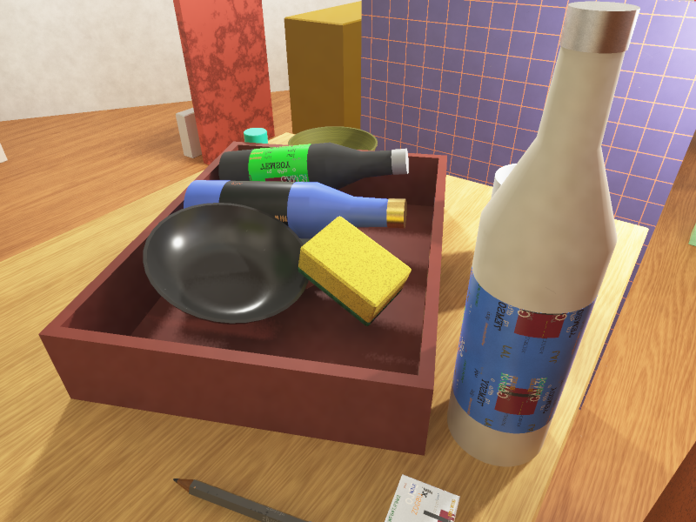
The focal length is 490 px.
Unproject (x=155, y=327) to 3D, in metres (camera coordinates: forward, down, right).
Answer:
(0.487, 0.066, -0.191)

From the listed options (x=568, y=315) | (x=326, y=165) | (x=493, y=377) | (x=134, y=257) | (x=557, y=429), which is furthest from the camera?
(x=326, y=165)

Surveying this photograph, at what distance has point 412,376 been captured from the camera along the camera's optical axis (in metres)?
0.339

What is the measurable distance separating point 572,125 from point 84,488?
15.49 inches

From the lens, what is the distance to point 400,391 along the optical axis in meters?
0.336

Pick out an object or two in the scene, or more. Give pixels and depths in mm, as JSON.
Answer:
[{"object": "bowl", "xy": [224, 263], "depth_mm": 479}, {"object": "sponge", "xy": [352, 270], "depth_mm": 423}, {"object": "bottle", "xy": [311, 164], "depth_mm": 583}]

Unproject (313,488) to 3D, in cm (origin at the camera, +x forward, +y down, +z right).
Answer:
(35.1, 16.3, -2.5)

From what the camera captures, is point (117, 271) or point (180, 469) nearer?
point (180, 469)

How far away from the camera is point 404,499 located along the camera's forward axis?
0.282 metres

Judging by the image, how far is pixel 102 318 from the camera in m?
0.433

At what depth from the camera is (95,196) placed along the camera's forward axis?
2.120 m

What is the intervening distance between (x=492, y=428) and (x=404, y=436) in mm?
64

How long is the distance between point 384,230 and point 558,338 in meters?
0.361

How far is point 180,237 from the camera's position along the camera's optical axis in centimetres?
46.9

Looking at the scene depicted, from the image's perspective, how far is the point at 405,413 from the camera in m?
0.348

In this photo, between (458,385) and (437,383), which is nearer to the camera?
(458,385)

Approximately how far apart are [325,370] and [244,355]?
61mm

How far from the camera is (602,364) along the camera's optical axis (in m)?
1.305
